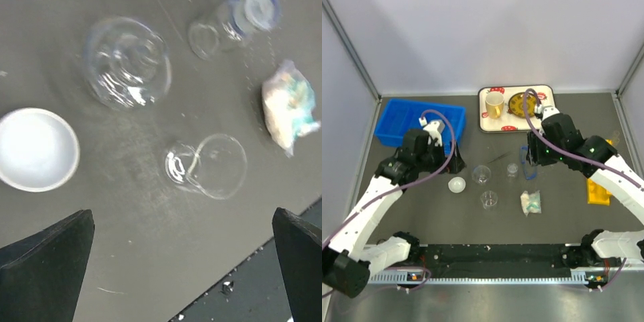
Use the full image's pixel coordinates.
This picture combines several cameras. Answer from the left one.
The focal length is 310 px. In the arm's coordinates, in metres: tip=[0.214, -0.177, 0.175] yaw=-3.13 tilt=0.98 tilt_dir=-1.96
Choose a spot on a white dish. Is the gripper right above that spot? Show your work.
White dish: pixel (32, 148)
Going straight down, the gripper lands at: (97, 198)
Error right in the image ≈ -0.057 m
Error up in the image ≈ 0.043 m
Image right, in the arm's axes = (cos(yaw), sin(yaw)) = (cos(-3.13), sin(-3.13)) = (-1.000, -0.012)
Image up, in the arm's axes = (-sin(yaw), cos(yaw)) = (0.012, -1.000)
Move = error right × image right + error up × image up = -0.057 × (-1.000, -0.012) + 0.043 × (0.012, -1.000) = (0.058, -0.042) m
New position = tip + move = (0.214, -0.177) + (0.058, -0.042) = (0.272, -0.219) m
Distance to move = √(0.058² + (-0.042)²) = 0.072 m
Lined up (within 0.02 m)? 0.072 ≥ 0.02, so no
